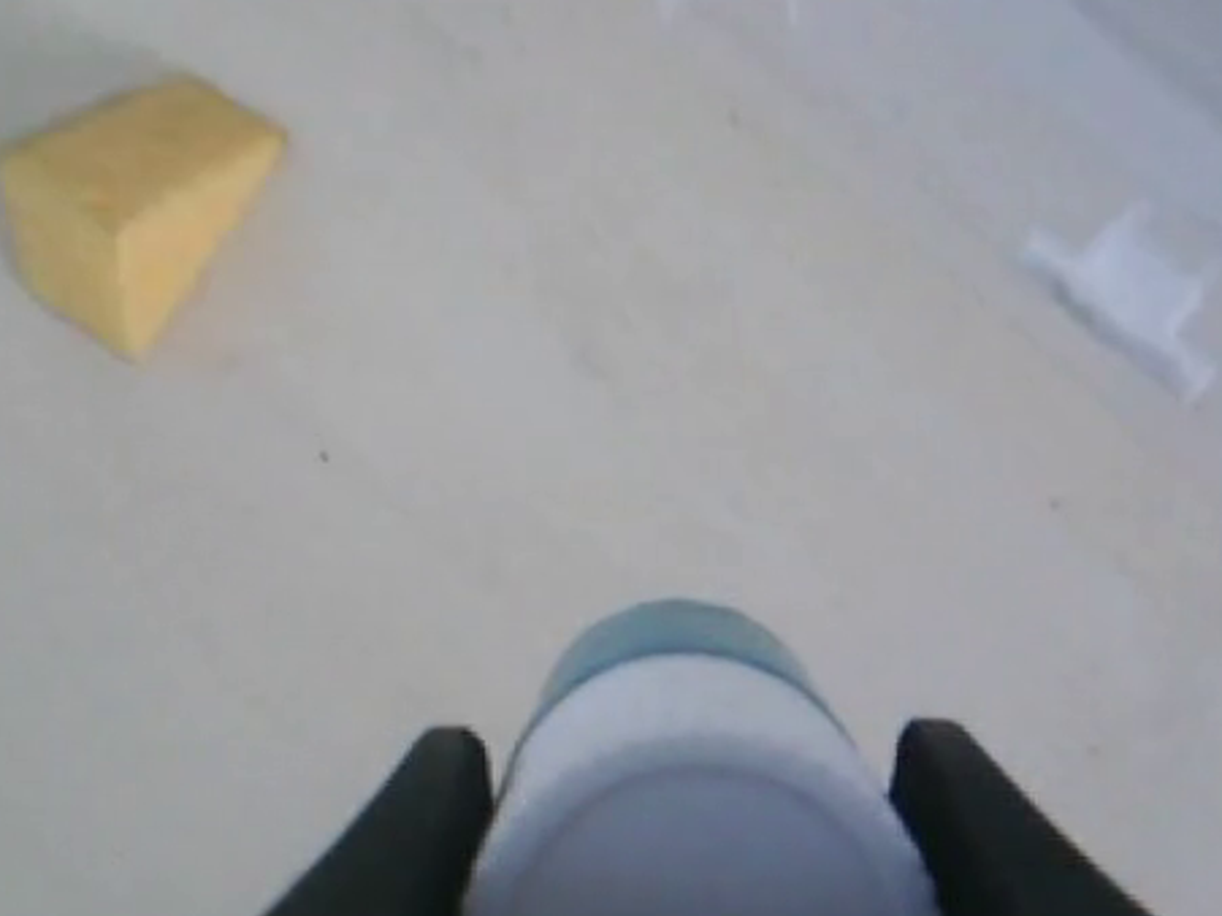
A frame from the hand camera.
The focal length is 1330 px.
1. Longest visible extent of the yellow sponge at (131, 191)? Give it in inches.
2.8
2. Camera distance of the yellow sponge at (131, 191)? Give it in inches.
12.6
